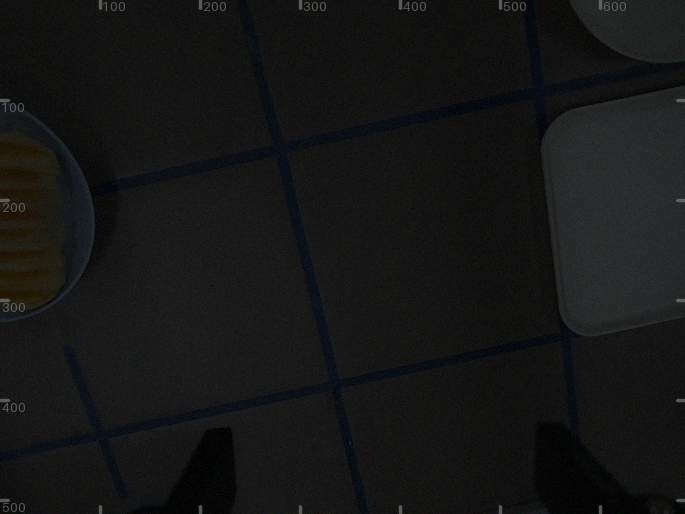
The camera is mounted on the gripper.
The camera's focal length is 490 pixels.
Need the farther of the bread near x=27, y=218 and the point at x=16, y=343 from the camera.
the point at x=16, y=343
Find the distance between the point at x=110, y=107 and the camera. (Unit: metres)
~0.431 m
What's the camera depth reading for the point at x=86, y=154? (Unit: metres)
~0.440 m
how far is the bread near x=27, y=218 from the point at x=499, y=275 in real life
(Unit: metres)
~0.425 m
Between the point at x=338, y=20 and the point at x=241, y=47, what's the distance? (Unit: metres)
~0.086 m
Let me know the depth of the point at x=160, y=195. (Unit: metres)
~0.451 m
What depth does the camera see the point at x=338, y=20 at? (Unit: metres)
~0.422 m
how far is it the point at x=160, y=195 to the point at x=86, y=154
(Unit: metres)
~0.072 m
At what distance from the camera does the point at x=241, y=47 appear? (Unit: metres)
~0.424 m
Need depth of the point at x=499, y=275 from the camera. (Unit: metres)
~0.486 m
